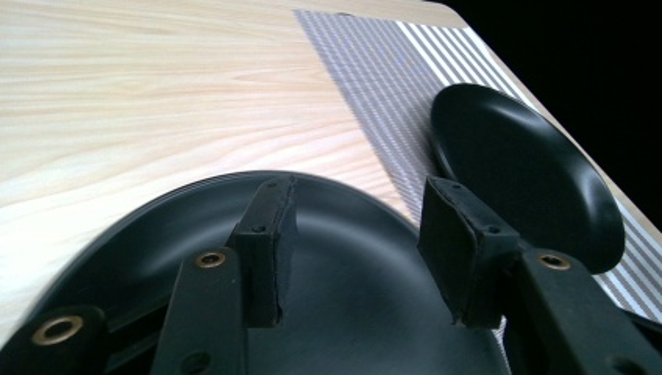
- camera-to-pixel (330, 171) distance: 26.8 cm
- sensor-to-pixel (274, 199) distance: 9.2 cm
- Euclidean distance pixel (356, 177) to pixel (274, 199): 18.6 cm
- viewer distance to pixel (356, 177): 27.4 cm
- depth at pixel (487, 82): 45.9 cm
